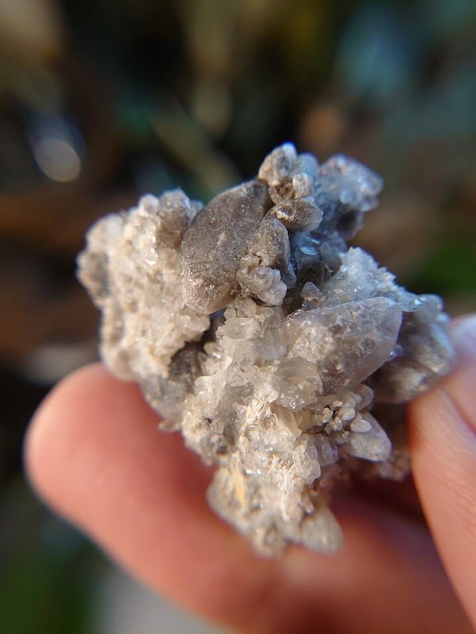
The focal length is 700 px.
- lens-to-mineral specimen seen at (267,338) distance: 67 millimeters
- the spot at pixel (155,319) camera depth: 74 millimeters
- depth at the spot at pixel (332,289): 70 millimeters
- the spot at pixel (192,364) camera range: 74 millimeters
- the spot at pixel (358,314) → the mineral specimen seen at (267,338) length: 9 millimeters
- depth of the spot at pixel (358,314): 67 millimeters
